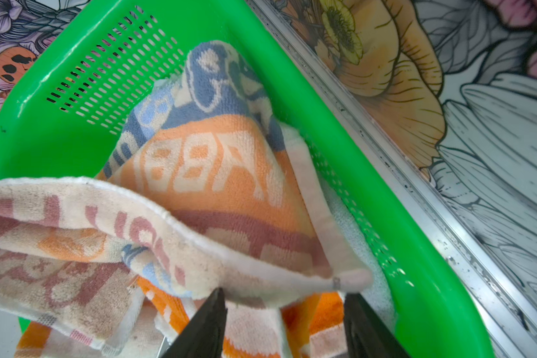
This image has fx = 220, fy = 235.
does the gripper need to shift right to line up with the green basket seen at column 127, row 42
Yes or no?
no
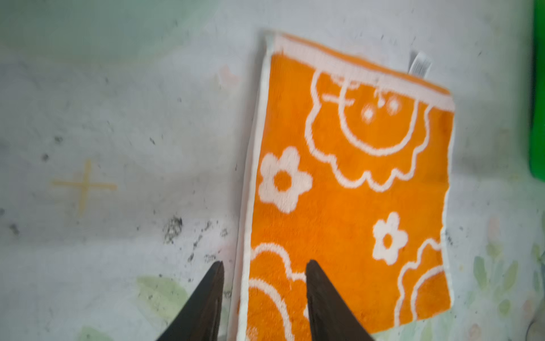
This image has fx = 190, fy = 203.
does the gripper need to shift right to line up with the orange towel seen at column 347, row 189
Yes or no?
yes
